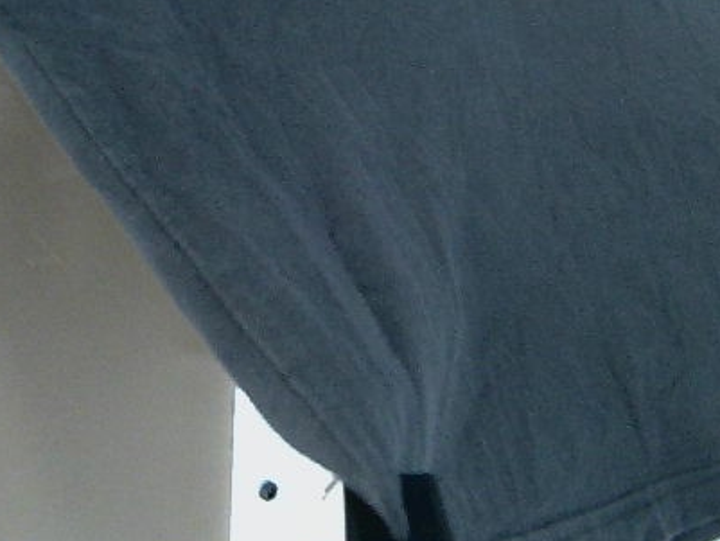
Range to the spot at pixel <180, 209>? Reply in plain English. The distance between the lens and the spot at pixel <180, 209> is 28.7 cm.
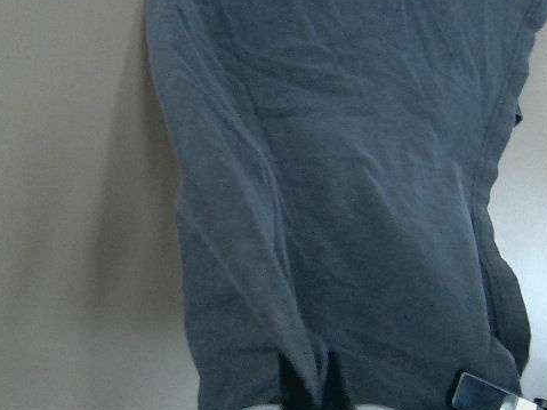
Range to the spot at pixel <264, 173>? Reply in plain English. The distance between the lens and the spot at pixel <264, 173> is 20.4 cm.
